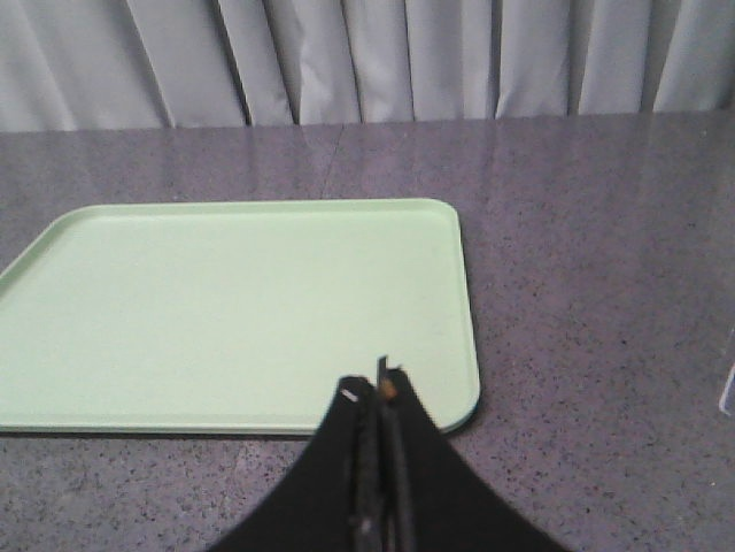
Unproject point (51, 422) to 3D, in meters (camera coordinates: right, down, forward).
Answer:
(-0.186, 0.095, 0.340)

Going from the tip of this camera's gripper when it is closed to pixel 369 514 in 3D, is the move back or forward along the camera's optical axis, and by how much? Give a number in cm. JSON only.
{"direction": "back", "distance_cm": 4.2}

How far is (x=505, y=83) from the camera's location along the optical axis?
0.70 meters

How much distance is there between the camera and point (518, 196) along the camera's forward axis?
0.54 m

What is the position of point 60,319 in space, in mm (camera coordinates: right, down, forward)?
(-225, 42, 423)

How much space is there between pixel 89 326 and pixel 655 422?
37.8 cm

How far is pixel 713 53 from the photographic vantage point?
25.43 inches

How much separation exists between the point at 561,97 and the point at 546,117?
30mm

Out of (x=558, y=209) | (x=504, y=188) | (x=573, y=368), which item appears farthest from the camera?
(x=504, y=188)

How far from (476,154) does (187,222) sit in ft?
1.03

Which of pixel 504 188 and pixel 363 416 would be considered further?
pixel 504 188

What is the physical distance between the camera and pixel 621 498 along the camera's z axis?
287 mm

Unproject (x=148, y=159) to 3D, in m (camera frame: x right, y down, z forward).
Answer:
(-0.249, -0.120, 0.660)

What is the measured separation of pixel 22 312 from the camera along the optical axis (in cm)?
43.3

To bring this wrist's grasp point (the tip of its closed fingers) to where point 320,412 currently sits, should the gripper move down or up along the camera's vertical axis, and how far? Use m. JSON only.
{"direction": "down", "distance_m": 0.058}

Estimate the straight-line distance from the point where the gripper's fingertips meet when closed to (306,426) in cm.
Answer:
21.9

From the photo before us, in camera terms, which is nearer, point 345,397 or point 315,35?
point 345,397

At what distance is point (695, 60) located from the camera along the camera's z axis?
65.3 cm

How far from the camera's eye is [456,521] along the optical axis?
0.07 metres

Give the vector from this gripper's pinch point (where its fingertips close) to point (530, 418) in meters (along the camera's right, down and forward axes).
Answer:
(0.094, 0.058, 0.214)

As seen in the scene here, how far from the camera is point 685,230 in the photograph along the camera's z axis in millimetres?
478

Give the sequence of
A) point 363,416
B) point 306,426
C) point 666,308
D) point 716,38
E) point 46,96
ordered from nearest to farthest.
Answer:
point 363,416 < point 306,426 < point 666,308 < point 716,38 < point 46,96

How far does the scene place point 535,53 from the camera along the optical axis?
2.191ft

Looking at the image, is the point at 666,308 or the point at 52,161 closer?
the point at 666,308

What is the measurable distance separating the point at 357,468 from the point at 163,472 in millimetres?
275

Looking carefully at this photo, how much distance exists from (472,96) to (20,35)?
56.8cm

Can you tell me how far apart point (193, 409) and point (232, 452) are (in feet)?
0.14
